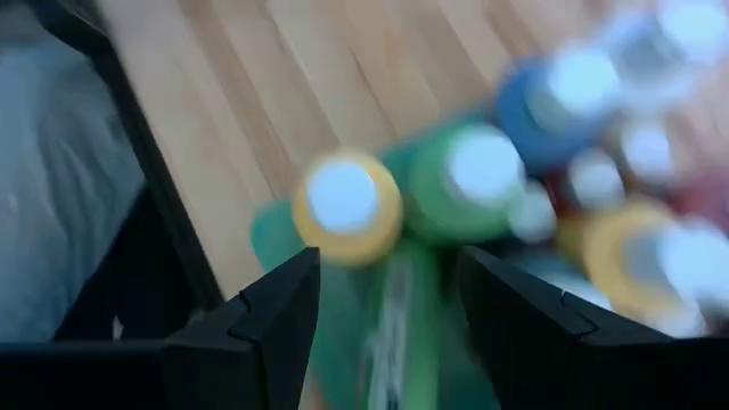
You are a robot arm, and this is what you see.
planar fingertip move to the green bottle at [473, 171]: right by 3.2 centimetres, up by 1.7 centimetres
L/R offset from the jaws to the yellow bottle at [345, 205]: left by 1.8 centimetres
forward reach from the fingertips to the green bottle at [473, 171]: 4.1 centimetres
